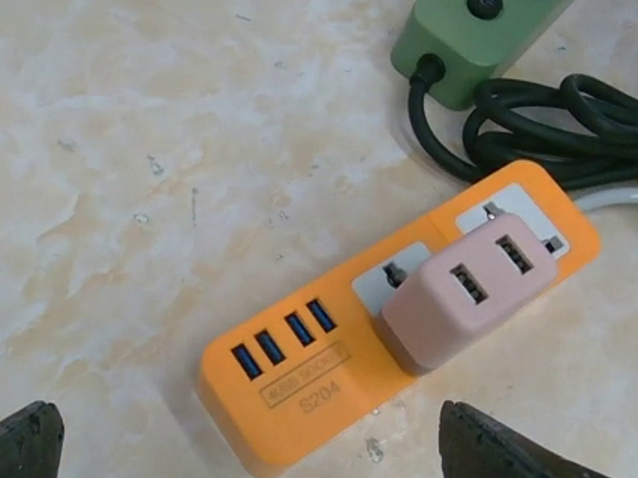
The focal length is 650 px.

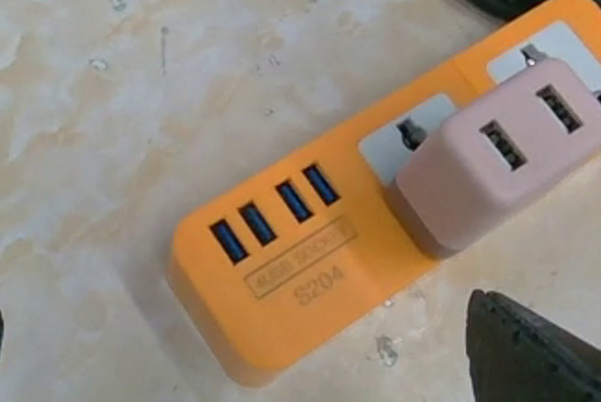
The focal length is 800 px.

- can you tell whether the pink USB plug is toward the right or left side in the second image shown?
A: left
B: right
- B
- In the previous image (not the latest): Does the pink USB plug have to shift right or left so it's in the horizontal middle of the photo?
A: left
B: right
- A
